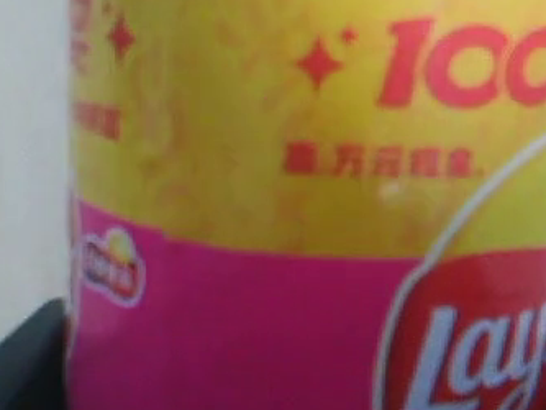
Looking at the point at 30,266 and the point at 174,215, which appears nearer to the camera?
the point at 174,215

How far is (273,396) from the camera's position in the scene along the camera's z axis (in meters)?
0.074

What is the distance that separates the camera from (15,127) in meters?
0.493

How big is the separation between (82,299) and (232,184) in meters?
0.026

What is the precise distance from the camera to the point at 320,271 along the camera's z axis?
72 mm

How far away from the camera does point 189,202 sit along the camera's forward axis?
0.074 meters

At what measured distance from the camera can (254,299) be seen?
73 mm

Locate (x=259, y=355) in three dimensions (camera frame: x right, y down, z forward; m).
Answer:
(-0.001, 0.013, 0.073)

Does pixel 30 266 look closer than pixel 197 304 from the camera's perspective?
No

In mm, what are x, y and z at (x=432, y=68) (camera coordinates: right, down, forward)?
(14, -12, 68)

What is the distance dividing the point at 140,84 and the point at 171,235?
14 mm

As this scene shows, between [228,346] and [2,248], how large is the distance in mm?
405

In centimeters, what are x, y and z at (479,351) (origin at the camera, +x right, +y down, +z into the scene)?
(2.0, 1.4, 7.9)

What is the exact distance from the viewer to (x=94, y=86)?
80 mm

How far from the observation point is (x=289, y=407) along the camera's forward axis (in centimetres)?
7.4

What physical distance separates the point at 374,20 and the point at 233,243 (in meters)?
0.023

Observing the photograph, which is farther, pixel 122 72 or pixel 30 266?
pixel 30 266

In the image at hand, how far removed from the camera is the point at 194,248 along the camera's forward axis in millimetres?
74

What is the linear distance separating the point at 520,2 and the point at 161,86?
33mm

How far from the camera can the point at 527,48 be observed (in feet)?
0.235

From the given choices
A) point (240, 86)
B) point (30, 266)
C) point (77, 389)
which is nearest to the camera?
point (240, 86)

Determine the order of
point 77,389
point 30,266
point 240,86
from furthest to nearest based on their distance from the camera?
1. point 30,266
2. point 77,389
3. point 240,86

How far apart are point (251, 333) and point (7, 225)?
0.414m
